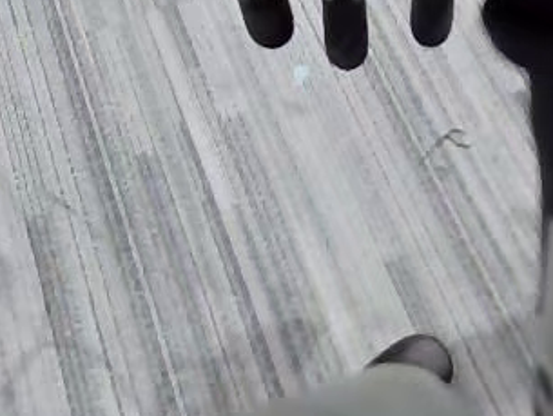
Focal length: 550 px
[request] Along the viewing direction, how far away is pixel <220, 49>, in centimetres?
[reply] 65.5
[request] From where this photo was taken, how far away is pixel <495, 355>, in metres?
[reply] 0.522
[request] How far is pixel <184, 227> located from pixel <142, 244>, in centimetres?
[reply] 4.3
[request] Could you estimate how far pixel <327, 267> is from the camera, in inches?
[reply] 22.4
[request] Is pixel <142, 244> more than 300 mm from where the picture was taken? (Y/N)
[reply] Y
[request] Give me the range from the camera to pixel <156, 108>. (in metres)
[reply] 0.643
